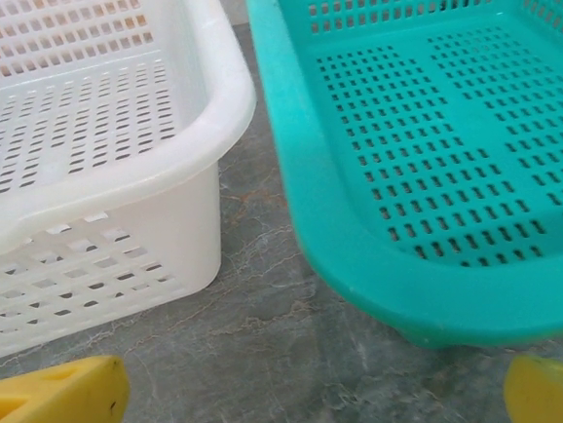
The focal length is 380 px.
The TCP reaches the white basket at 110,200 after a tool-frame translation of 49 mm to the left, 40 mm up and 15 mm forward.
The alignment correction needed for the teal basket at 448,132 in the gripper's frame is 88 mm to the right and 21 mm up.
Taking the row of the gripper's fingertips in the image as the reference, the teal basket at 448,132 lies above it.
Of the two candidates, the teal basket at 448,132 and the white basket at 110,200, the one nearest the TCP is the white basket.
